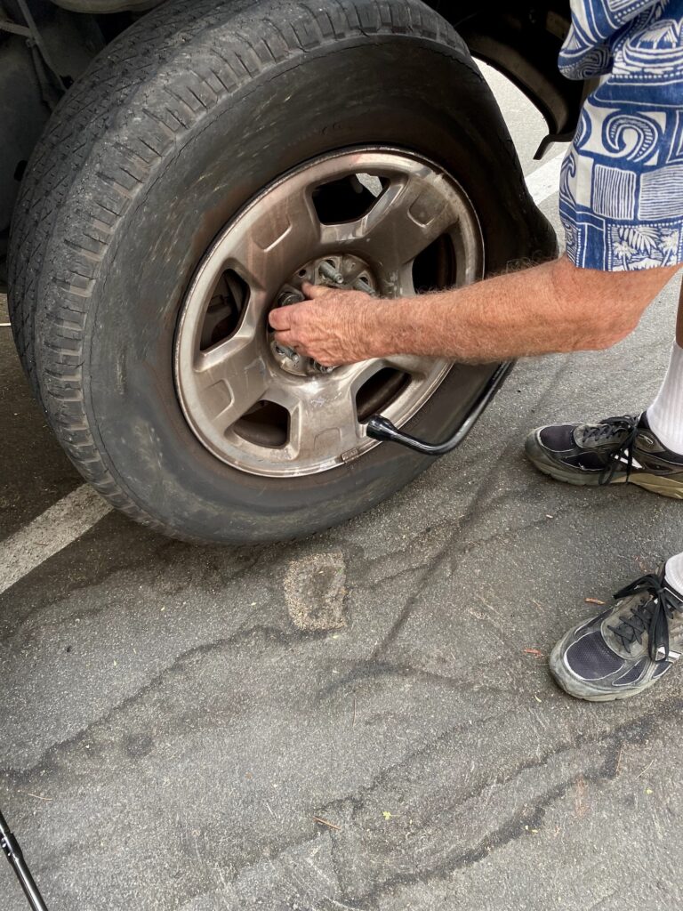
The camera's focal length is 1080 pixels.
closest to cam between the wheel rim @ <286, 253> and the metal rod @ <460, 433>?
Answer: The wheel rim is closer to the camera.
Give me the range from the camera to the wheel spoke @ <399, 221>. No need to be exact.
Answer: Depth: 4 ft.
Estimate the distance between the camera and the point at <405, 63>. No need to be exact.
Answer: It's about 4 ft away.
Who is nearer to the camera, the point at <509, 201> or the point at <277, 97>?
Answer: The point at <277, 97> is in front.
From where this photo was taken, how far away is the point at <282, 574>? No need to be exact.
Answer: It's roughly 5 ft from the lens.
